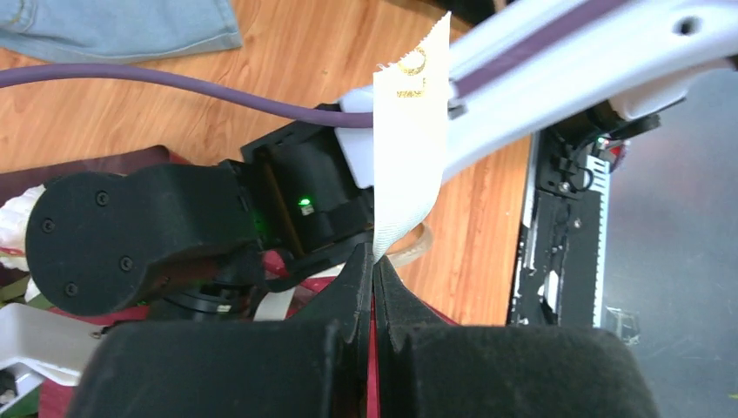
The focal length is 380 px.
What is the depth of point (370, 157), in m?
0.178
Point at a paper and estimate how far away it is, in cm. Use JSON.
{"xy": [411, 83], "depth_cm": 11.0}
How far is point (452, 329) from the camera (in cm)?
3.4
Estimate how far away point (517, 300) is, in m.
0.450
